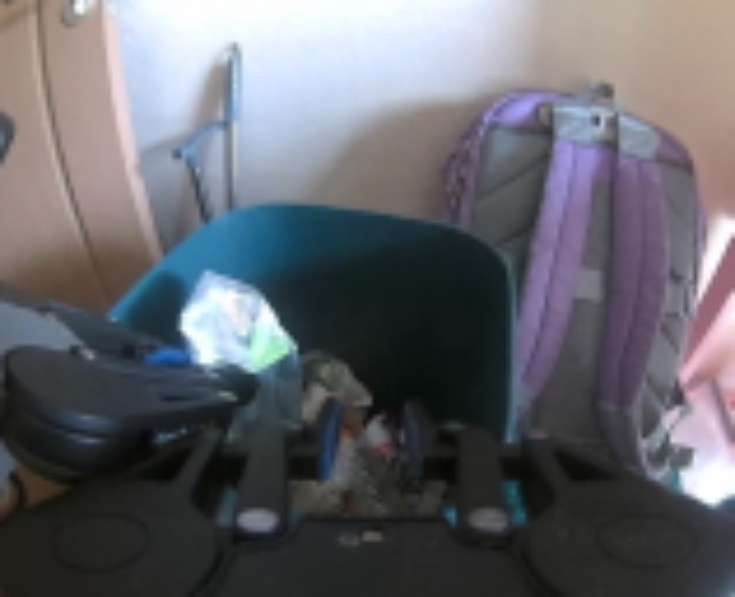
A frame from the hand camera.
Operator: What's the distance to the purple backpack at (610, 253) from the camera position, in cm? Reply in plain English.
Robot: 36.2 cm from the camera.
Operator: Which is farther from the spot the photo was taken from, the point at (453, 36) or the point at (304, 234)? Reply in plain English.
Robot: the point at (453, 36)
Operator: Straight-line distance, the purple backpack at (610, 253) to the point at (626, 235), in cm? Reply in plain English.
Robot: My estimate is 2.8 cm.
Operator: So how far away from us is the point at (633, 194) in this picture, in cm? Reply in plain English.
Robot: Close to 33.7 cm.
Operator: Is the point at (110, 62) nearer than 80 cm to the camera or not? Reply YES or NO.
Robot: YES.
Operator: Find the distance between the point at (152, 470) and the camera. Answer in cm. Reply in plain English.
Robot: Roughly 7.3 cm from the viewpoint.
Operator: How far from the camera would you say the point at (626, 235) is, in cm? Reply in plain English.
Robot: I'd say 34.5 cm.
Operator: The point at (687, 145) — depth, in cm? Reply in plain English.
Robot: Its depth is about 37.4 cm.
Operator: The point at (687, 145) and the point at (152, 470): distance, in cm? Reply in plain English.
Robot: Best guess: 63.5 cm.
